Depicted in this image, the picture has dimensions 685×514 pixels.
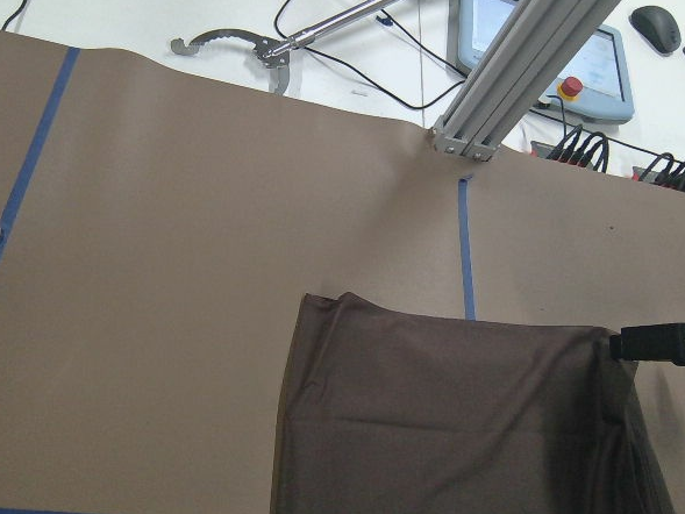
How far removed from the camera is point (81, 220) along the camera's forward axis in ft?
1.44

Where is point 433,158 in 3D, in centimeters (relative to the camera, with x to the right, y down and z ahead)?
(9.7, -10.5, 57.9)

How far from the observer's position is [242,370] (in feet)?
1.38

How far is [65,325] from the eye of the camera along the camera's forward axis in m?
0.40

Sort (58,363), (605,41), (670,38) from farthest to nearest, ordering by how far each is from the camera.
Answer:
(670,38) > (605,41) > (58,363)

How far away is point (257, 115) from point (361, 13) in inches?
12.36

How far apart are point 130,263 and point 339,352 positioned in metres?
0.18

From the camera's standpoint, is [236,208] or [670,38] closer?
[236,208]

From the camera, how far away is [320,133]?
1.808 feet

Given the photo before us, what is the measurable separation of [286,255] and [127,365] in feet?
0.52

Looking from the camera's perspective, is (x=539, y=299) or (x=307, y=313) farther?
(x=539, y=299)

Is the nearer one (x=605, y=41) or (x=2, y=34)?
(x=2, y=34)

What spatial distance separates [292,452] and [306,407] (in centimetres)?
3.5

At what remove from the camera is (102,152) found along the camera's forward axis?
0.47 meters

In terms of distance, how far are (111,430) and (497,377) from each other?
317 millimetres

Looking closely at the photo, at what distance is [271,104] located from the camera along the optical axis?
1.804 ft

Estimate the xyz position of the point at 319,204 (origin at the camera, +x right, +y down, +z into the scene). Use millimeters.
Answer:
(-22, -50, 512)

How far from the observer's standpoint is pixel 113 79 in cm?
50.9

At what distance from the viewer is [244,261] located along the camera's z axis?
18.27 inches

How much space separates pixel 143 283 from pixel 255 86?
355 millimetres

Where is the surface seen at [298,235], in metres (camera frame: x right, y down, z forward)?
(-0.040, -0.020, 0.490)

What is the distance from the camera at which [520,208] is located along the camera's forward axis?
0.58 metres

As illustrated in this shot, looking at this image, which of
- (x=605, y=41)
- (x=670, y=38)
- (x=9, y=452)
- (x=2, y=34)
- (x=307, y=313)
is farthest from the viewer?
(x=670, y=38)
